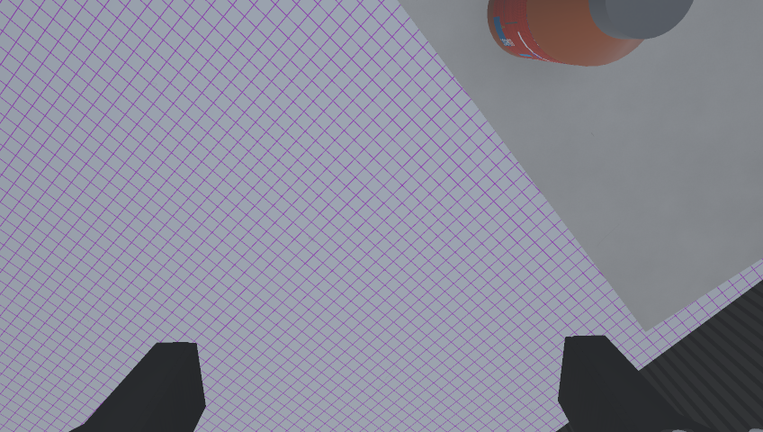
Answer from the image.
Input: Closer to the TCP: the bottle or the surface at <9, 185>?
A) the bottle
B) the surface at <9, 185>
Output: A
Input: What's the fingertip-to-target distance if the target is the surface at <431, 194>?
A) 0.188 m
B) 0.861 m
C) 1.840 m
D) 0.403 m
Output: A
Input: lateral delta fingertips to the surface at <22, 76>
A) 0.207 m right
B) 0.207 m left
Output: B
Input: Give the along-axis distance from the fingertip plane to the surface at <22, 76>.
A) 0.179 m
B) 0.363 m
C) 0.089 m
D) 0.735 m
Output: A
